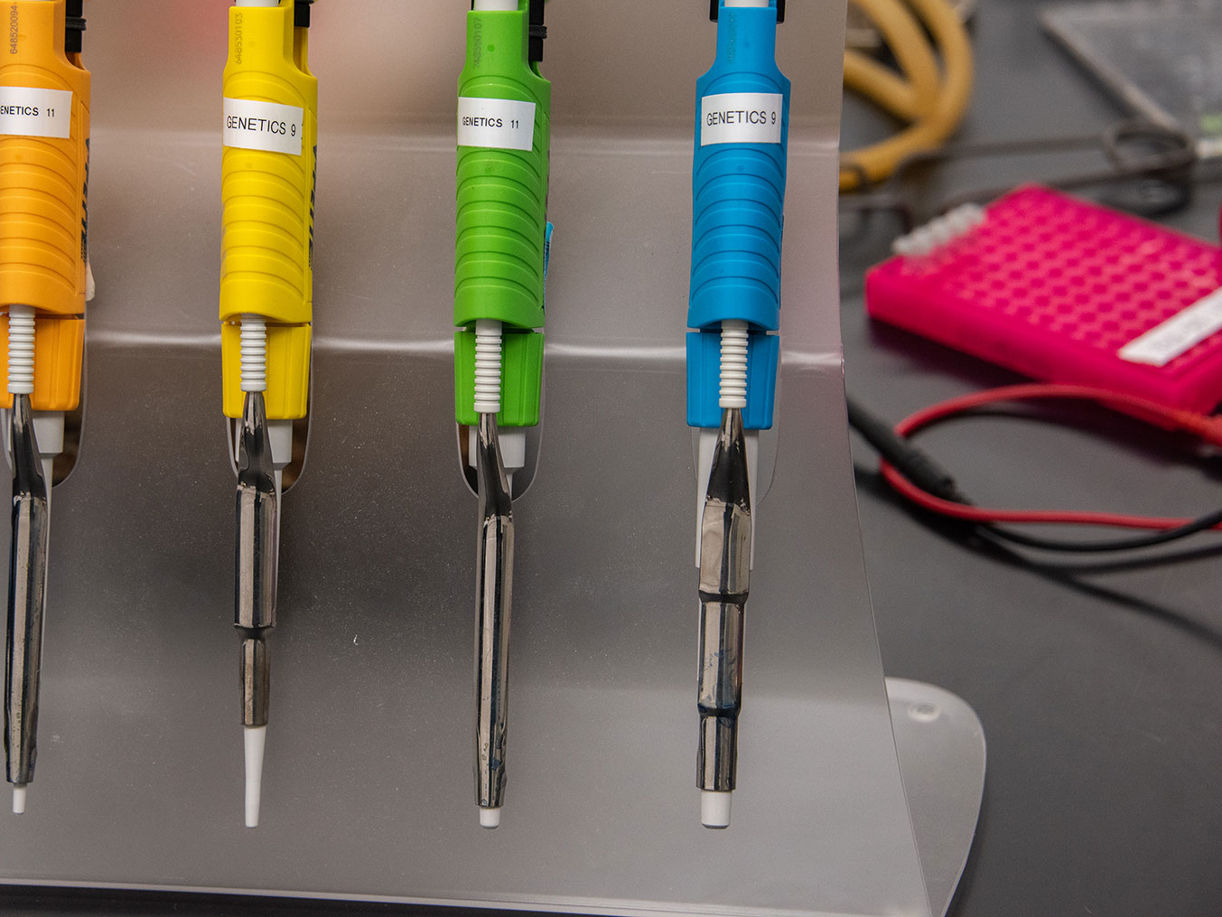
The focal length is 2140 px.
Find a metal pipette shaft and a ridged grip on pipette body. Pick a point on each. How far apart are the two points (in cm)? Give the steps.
Metal pipette shaft: pixel (492, 612), depth ≈ 53.5 cm
Ridged grip on pipette body: pixel (740, 203), depth ≈ 51.9 cm
Gap across the image ≈ 11.7 cm
Depth gap = 53.5 - 51.9 = 1.6 cm
Total distance = √(gap across the image² + depth gap²) = √(11.7² + 1.6²) = 11.8 cm
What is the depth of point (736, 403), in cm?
51.9
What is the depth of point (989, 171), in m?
0.925
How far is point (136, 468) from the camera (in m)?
0.591
